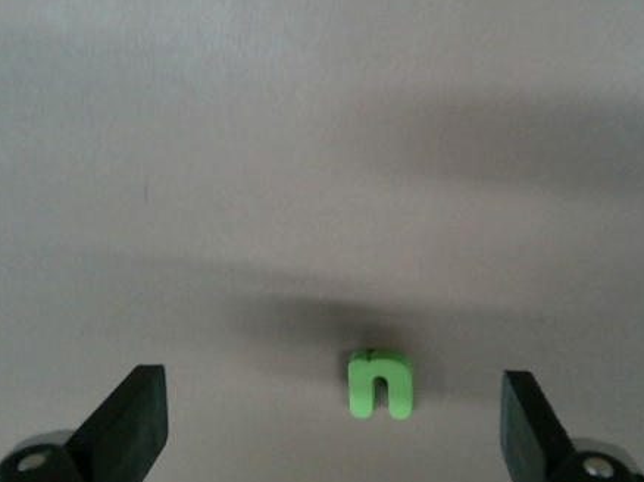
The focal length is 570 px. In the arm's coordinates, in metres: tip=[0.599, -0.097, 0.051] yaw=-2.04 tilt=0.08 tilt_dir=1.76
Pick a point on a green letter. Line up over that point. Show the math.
Green letter: pixel (368, 366)
Going straight down, the gripper lands at: (353, 323)
Offset right in the picture ≈ 0.006 m
Offset up in the picture ≈ -0.014 m
Picture right, in the arm's axes = (cos(yaw), sin(yaw)) = (cos(-2.04), sin(-2.04)) = (-0.452, -0.892)
Picture up, in the arm's axes = (-sin(yaw), cos(yaw)) = (0.892, -0.452)
Move = offset right × picture right + offset up × picture up = 0.006 × (-0.452, -0.892) + (-0.014) × (0.892, -0.452) = (-0.015, 0.001) m
Target = tip + move = (0.599, -0.097) + (-0.015, 0.001) = (0.584, -0.096) m
Distance to move = √((-0.015)² + 0.001²) = 0.015 m
Lined up already (within 0.02 m)? 0.015 < 0.02, so yes
